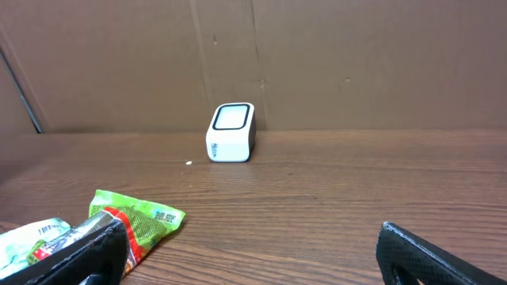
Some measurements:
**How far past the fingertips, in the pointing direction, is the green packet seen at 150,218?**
207 mm.

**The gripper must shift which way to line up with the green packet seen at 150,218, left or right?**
I'm going with left.

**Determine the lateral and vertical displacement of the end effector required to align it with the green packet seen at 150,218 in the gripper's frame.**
Shift 141 mm left and 176 mm down.

